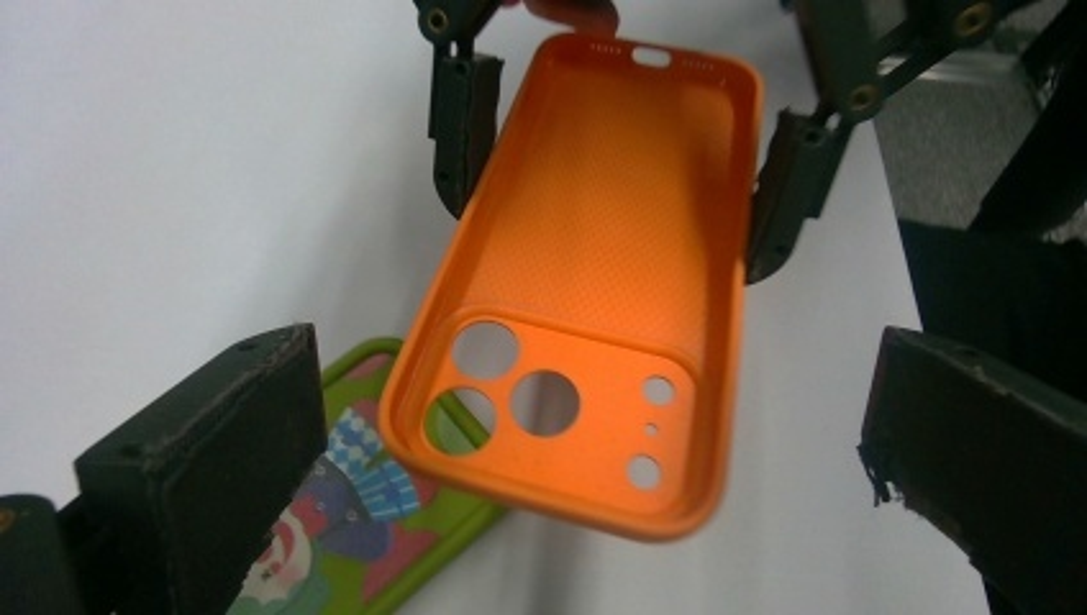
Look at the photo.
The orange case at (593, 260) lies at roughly 15 centimeters from the camera.
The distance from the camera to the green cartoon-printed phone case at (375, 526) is 17 centimeters.
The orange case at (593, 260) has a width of 8 centimeters.
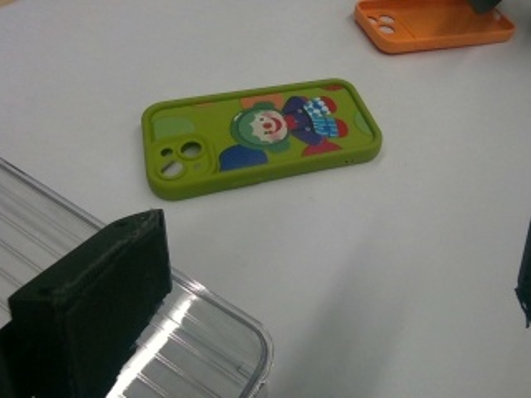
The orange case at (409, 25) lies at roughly 35 centimeters from the camera.
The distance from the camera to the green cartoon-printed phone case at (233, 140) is 23 centimeters.
